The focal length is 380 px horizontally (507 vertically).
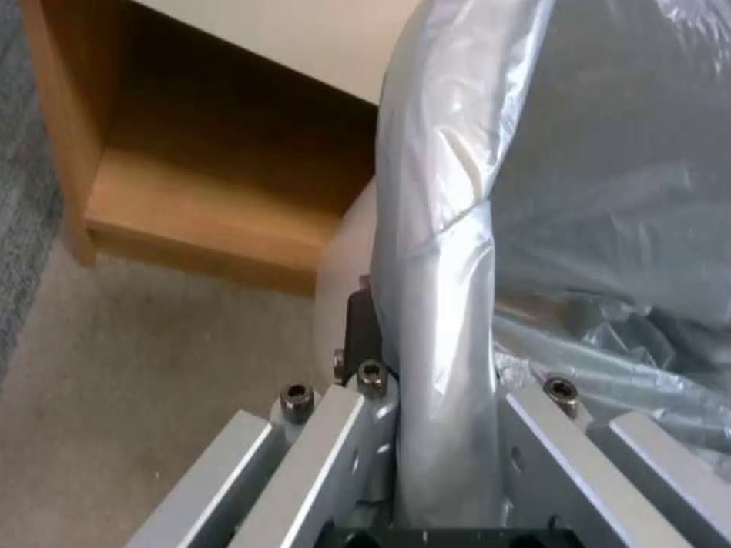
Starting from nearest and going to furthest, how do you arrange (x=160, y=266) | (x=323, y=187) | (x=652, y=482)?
(x=652, y=482) < (x=160, y=266) < (x=323, y=187)

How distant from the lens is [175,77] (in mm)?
489

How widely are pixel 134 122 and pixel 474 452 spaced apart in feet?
1.577

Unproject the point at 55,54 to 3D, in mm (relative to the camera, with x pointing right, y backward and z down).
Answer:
(-214, -261, -113)

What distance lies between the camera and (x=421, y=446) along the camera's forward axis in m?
0.093

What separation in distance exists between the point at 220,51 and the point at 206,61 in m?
0.032

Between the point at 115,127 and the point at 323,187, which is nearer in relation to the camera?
the point at 115,127

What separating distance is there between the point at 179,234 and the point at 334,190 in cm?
21.0

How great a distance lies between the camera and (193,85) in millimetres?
497

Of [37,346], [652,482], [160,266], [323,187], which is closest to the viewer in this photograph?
[652,482]

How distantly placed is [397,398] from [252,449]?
39 millimetres

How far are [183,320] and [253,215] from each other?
0.124 meters

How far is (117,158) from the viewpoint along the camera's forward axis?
1.350 feet

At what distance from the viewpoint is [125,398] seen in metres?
0.392

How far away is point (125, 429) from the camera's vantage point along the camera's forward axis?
382 millimetres

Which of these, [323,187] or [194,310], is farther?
[323,187]

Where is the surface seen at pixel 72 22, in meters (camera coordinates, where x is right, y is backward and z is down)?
(-0.216, -0.279, -0.139)

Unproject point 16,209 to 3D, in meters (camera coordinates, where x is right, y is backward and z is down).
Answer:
(-0.380, -0.414, -0.052)

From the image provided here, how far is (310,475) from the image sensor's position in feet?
0.241

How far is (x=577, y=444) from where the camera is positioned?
0.076m

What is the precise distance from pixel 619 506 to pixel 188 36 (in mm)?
613

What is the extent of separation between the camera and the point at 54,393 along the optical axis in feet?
1.209
